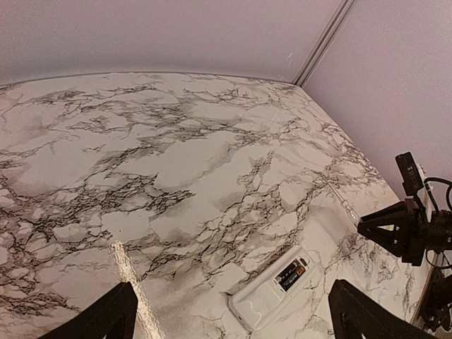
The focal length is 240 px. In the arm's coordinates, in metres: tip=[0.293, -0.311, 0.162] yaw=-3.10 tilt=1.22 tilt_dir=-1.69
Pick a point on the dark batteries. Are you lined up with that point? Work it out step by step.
Dark batteries: at (292, 274)
Going straight down, the gripper lands at: (172, 329)
Error right in the image ≈ 0.135 m
Error up in the image ≈ 0.071 m
Image right, in the arm's axes = (cos(yaw), sin(yaw)) = (cos(-3.10), sin(-3.10)) = (-0.999, -0.042)
Image up, in the arm's axes = (-sin(yaw), cos(yaw)) = (0.042, -0.999)
Move = error right * image right + error up * image up = 0.135 * (-0.999, -0.042) + 0.071 * (0.042, -0.999) = (-0.132, -0.077) m
Goal = tip + move = (0.293, -0.311) + (-0.132, -0.077) = (0.161, -0.388) m
Distance to move = sqrt((-0.132)^2 + (-0.077)^2) = 0.153 m
Lined up (within 0.02 m)? 0.153 >= 0.02, so no
